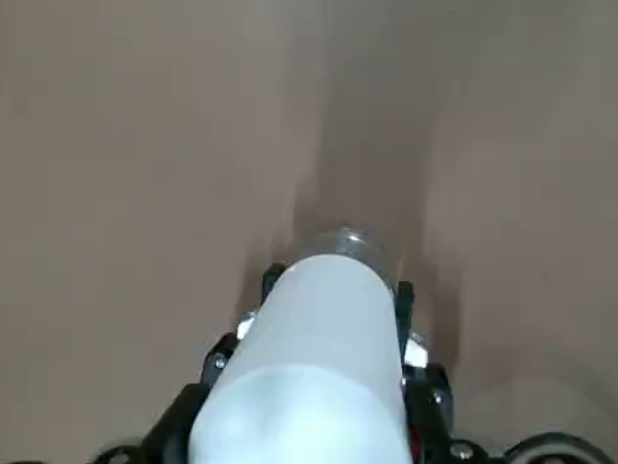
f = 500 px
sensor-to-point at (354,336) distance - 0.14 m.
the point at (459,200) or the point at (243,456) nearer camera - The point at (243,456).
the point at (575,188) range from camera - 0.28 m.
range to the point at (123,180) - 0.31 m.
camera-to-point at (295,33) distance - 0.28 m.
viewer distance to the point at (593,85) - 0.26 m.
